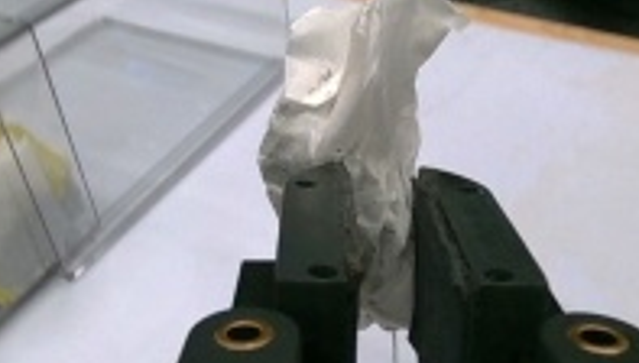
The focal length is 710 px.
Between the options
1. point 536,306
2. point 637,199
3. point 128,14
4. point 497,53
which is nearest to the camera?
point 536,306

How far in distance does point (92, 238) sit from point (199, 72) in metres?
0.093

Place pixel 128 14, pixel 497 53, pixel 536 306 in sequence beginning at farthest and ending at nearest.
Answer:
pixel 497 53
pixel 128 14
pixel 536 306

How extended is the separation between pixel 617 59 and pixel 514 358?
0.370 metres

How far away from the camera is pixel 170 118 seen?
330 millimetres

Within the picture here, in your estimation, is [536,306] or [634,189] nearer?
[536,306]

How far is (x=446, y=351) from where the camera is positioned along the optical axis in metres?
0.085

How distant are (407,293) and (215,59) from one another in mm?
258

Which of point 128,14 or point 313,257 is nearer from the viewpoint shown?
point 313,257

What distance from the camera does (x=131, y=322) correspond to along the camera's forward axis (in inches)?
10.92

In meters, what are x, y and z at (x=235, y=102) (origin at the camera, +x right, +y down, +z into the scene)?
(-0.044, -0.042, 0.372)

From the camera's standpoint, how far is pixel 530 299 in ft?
0.250

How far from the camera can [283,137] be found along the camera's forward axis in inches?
4.77

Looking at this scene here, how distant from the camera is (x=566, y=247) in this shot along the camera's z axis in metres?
0.294

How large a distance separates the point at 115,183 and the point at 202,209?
4.2 cm

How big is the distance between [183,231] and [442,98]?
0.160 m

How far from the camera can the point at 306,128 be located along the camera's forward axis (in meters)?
0.119

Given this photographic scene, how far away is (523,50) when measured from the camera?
16.48 inches

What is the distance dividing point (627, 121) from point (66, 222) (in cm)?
27.4

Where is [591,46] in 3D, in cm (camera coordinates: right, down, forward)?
(16.1, -7.9, 41.7)

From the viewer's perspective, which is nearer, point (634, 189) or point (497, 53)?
point (634, 189)

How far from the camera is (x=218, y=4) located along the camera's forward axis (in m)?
0.336

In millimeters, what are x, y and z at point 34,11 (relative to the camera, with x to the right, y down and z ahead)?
(-99, -59, 246)
